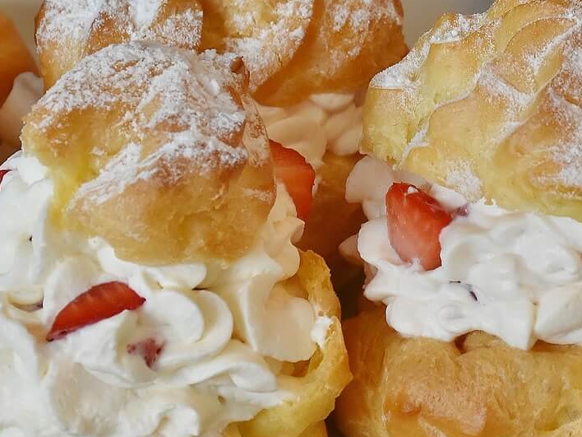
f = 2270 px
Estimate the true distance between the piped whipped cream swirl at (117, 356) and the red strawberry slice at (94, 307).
8mm
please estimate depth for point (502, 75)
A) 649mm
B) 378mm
B)
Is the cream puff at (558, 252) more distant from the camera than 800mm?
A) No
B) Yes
A)
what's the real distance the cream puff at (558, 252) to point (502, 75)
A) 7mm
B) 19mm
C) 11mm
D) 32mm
D)
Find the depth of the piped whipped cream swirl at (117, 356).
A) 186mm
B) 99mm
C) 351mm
C)
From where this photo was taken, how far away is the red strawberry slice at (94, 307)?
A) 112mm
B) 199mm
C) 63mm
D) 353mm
D)
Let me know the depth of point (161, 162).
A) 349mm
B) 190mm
A)
